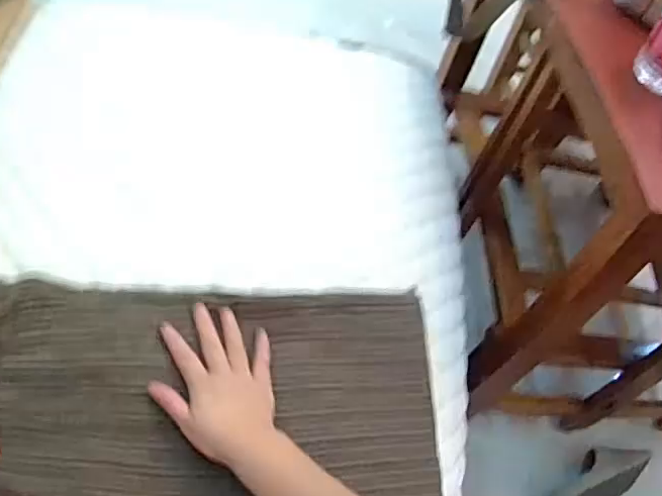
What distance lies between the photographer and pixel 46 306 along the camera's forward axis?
54.7 cm

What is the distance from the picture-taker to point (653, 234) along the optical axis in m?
0.643

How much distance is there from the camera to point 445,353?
2.234 feet

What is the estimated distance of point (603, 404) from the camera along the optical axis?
112.2 centimetres

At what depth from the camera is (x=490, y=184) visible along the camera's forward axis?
3.233 feet

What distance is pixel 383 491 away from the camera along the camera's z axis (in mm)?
582

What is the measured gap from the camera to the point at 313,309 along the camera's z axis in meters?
0.638

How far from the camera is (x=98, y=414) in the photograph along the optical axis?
20.69 inches

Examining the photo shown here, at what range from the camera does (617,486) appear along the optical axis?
3.456 feet
